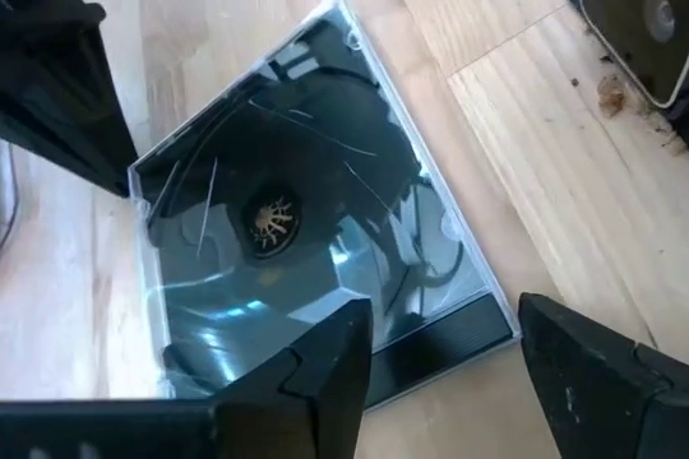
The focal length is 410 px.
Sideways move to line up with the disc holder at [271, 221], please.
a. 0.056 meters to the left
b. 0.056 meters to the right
a.
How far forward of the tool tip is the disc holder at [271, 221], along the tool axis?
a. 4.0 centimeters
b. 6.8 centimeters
a.
